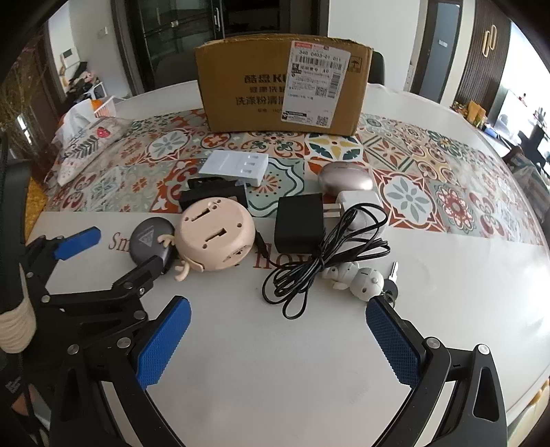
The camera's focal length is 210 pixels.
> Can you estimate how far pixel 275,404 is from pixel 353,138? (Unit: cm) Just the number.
35.8
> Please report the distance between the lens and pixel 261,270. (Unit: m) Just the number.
0.185
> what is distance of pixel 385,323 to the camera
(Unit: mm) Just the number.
86
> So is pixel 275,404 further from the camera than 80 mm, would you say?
Yes.
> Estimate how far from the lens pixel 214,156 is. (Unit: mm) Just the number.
247
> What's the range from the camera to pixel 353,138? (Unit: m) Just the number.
0.299
